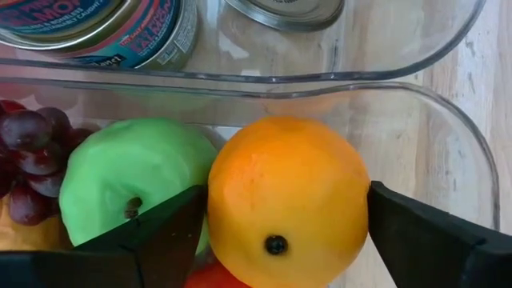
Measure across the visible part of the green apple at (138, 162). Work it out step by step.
True size ≈ 9.3 cm
Edge pixels: (59, 201), (209, 129)
Size in pixels = √((209 − 59)² + (201 − 129)²) = 166 px
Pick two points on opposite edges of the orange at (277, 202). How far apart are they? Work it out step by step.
True size ≈ 5.9 cm
Edge pixels: (207, 202), (367, 202)
Size in pixels = 367 − 207 = 160 px
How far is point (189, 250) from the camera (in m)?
0.09
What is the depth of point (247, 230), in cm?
8.8
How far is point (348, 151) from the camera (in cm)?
9.8
